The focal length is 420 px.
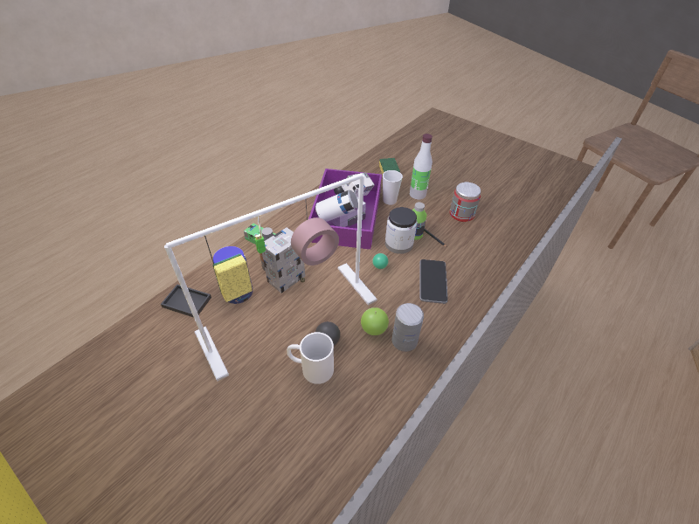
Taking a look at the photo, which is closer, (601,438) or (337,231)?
(337,231)

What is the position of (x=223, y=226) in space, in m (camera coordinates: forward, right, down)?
(0.822, -0.245, -0.069)

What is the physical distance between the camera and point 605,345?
191.1cm

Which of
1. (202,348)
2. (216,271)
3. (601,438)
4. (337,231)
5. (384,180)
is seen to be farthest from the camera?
(601,438)

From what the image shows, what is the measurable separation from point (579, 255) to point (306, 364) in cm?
192.3

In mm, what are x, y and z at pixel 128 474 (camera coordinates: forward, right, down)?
(864, -450, 434)

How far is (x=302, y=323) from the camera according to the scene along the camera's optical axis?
112.7 cm

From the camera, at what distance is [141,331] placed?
1.101 m

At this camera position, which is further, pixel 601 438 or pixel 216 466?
pixel 601 438

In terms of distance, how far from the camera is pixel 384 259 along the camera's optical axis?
1236mm

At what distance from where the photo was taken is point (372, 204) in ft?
4.828

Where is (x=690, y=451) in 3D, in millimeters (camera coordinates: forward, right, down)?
(1596, 1284, 712)

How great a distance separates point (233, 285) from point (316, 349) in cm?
26.8

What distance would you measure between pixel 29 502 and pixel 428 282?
101.7cm

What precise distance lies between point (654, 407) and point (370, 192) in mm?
1438

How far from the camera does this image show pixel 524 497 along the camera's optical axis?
147.7 cm

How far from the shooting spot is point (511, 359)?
1853 millimetres

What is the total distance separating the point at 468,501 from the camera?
1.464 meters

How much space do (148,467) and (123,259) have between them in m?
1.612

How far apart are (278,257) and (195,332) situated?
28.7 centimetres

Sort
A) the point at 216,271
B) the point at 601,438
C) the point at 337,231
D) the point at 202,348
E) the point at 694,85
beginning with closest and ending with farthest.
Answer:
the point at 216,271 → the point at 202,348 → the point at 337,231 → the point at 601,438 → the point at 694,85

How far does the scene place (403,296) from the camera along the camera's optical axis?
1.197 metres
